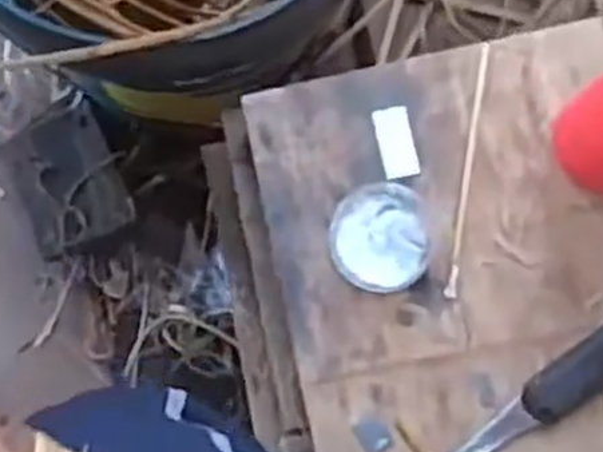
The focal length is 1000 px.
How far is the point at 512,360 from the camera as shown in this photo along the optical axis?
21.62 inches

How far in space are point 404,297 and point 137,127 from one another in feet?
1.303

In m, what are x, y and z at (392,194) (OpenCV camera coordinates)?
(0.050, -0.018, 0.559)

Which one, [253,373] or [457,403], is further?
[253,373]

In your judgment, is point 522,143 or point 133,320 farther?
point 133,320

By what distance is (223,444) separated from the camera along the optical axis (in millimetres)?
512

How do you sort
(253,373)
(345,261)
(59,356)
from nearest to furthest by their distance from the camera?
(345,261) < (253,373) < (59,356)

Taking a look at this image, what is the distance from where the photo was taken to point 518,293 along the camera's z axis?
0.556 m

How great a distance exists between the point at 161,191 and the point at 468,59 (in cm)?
38.0

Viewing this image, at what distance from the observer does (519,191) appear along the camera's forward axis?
0.561 meters

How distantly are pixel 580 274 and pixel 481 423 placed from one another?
0.097 m

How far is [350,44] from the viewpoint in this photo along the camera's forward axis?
86.4 cm

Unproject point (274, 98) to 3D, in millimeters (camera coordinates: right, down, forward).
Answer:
(-15, -73, 569)

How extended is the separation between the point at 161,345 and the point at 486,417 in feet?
1.269

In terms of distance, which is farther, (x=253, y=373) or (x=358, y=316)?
(x=253, y=373)

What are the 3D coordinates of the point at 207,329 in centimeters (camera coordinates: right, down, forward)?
(-8.1, 8.9, 86.4)

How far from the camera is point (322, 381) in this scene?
0.553 meters

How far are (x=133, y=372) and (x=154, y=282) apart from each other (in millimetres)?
79

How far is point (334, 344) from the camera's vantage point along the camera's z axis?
1.817 ft

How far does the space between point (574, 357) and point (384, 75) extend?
7.19 inches

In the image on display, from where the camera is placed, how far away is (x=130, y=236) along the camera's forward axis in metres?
0.880

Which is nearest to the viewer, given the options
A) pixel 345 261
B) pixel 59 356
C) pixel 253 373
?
pixel 345 261

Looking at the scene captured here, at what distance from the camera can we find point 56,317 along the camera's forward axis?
0.863 metres
